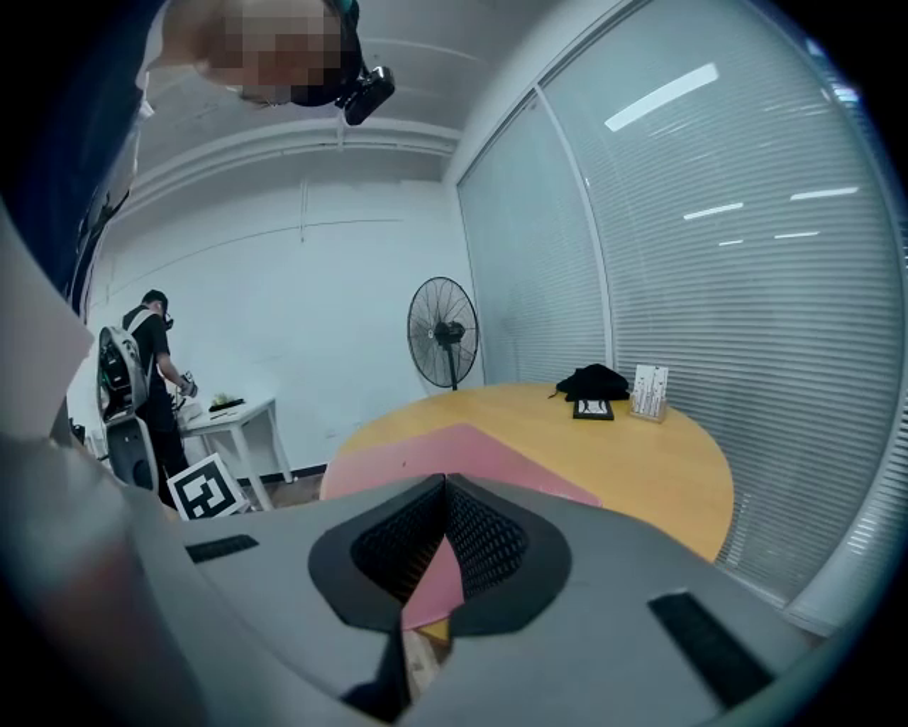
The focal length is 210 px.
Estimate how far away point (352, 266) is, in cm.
147.9
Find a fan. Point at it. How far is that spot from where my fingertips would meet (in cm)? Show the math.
Where the fingertips would meet: pixel (438, 470), depth ~ 10.7 cm
Fan: pixel (443, 330), depth ~ 141.4 cm
Forward = object depth - fingertip depth = 141.4 - 10.7 = 130.7 cm
Right of the fingertips ~ -5.0 cm
Down from the fingertips ~ -31.8 cm
Straight-line distance = sqrt(forward**2 + right**2 + down**2) = sqrt(130.7**2 + (-5.0)**2 + (-31.8)**2) = 134.6 cm
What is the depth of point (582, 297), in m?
0.834
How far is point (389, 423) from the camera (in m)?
0.674
